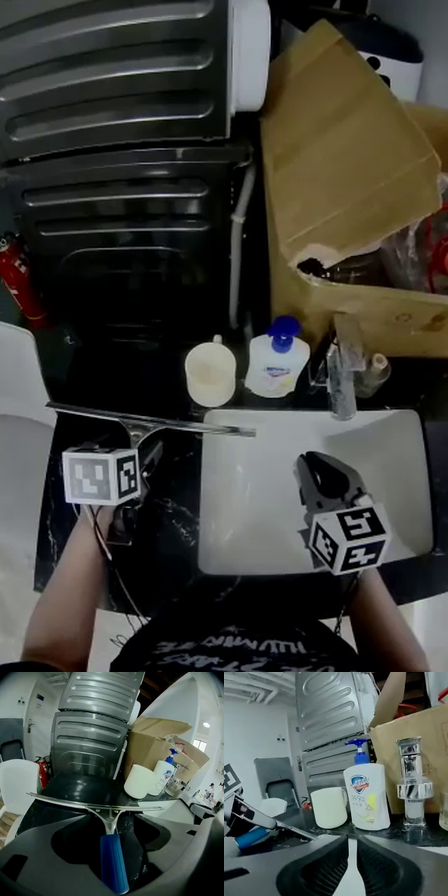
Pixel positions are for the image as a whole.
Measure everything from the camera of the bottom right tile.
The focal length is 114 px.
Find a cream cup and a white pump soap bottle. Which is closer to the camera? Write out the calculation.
Cream cup: pixel (330, 807), depth ≈ 27.6 cm
White pump soap bottle: pixel (365, 796), depth ≈ 22.6 cm
Comparison: 22.6 < 27.6
Closer to the camera: white pump soap bottle
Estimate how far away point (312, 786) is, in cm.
79.9
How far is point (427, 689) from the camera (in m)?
1.363
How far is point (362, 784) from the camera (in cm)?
22.7
